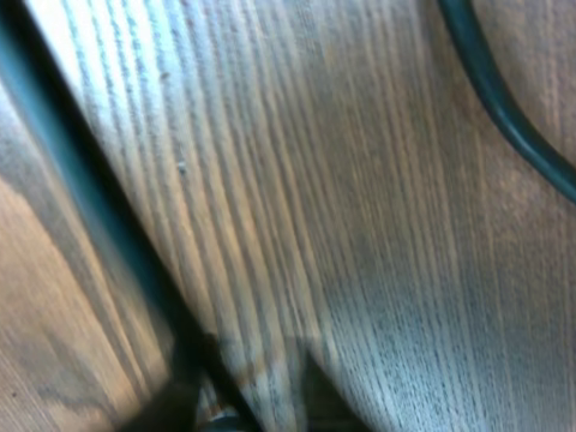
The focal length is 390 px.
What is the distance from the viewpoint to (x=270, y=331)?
141mm

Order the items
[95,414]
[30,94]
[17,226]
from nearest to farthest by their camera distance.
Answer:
[30,94] < [17,226] < [95,414]

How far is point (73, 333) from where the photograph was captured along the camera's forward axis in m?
0.160

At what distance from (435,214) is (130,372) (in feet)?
0.457

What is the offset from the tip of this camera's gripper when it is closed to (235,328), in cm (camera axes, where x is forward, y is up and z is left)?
(4.8, -0.7, 1.1)

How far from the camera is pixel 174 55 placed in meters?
0.106

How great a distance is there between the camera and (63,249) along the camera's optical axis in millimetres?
142

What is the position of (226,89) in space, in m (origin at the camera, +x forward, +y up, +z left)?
(0.108, 0.035, 0.017)

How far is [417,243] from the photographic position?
11.8 cm

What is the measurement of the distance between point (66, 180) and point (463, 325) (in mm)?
140

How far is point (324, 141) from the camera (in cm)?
11.0

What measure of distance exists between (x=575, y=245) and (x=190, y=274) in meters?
0.116

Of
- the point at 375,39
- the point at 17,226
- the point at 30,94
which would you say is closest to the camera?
the point at 375,39

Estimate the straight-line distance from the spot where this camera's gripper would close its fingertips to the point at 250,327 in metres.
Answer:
0.048

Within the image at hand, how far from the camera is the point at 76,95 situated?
4.55 inches

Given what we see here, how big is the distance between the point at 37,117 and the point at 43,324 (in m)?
0.093

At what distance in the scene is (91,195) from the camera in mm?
129

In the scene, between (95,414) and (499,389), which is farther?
(95,414)

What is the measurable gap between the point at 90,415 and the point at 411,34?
0.209 metres

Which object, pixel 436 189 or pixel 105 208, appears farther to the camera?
pixel 105 208

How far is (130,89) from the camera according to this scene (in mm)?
112

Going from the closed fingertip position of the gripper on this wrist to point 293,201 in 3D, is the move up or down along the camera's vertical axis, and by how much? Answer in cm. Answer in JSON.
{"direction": "up", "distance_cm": 3.9}

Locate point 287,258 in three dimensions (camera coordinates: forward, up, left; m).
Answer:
(0.127, -0.014, 0.000)

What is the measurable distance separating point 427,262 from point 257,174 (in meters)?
0.057

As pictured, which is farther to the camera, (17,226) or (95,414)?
(95,414)

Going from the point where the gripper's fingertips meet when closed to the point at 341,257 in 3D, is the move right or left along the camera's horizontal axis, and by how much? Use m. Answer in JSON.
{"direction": "right", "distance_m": 0.025}

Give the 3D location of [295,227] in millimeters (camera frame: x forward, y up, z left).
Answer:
(122, -4, -2)
